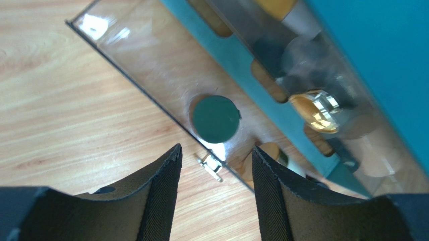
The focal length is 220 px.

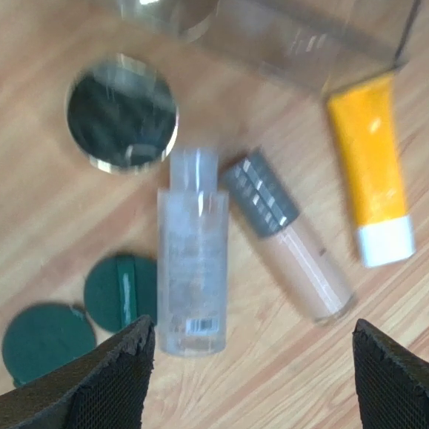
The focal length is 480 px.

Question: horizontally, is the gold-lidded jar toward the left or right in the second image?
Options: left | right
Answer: left

